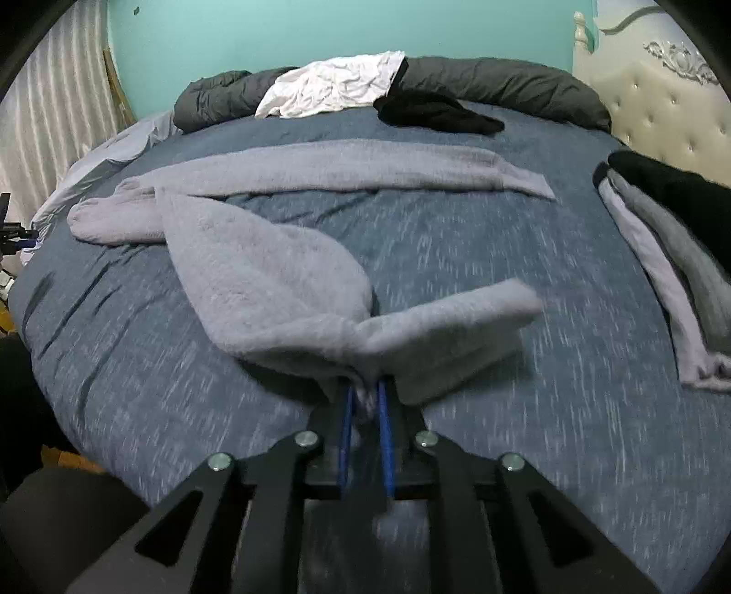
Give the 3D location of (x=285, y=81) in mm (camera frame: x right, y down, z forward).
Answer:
(-289, -850, 732)

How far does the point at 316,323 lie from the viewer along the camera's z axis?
4.89 inches

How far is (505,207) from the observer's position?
27.2 cm

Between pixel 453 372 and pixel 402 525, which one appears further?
pixel 453 372

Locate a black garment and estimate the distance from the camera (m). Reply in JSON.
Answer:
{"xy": [434, 114], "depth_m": 0.470}

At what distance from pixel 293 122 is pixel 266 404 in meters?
0.78

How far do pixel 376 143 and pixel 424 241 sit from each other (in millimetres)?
266

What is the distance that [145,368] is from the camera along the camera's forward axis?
16.4 centimetres

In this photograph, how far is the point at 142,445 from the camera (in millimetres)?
123

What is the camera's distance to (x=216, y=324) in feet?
0.48

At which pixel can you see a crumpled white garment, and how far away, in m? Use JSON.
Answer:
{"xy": [333, 82], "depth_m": 0.701}

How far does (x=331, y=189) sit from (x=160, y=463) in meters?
0.34

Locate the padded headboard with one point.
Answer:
(662, 105)

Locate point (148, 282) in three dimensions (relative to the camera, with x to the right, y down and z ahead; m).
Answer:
(-0.243, -0.035, 0.246)

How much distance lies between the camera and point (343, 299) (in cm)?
17.8

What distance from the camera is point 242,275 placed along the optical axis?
0.17m

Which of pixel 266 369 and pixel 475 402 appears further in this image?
pixel 266 369

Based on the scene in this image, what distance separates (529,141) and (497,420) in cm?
61.8

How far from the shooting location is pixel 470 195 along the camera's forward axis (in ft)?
0.97

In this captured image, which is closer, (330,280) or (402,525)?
(402,525)
